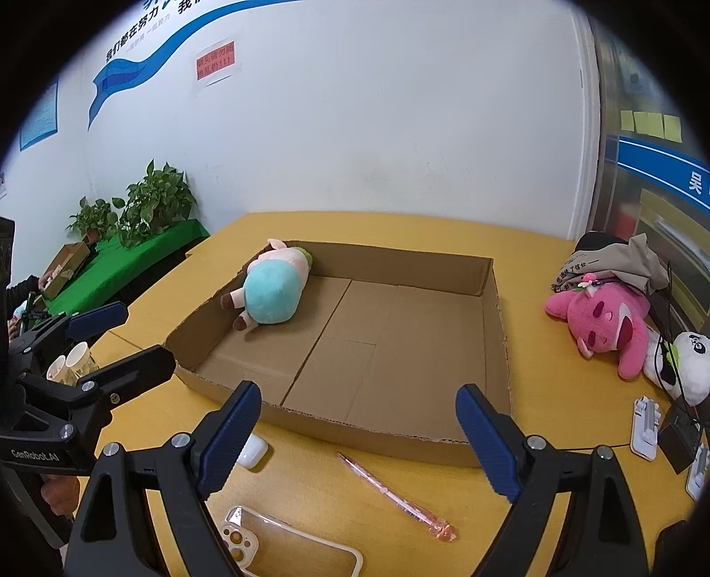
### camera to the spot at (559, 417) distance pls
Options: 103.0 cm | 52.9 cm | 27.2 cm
27.2 cm

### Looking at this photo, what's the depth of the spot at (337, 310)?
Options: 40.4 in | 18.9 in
18.9 in

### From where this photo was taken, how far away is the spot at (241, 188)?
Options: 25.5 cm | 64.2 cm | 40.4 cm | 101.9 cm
101.9 cm

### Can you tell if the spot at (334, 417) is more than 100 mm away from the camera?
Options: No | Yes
Yes

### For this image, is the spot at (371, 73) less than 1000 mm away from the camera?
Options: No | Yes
Yes

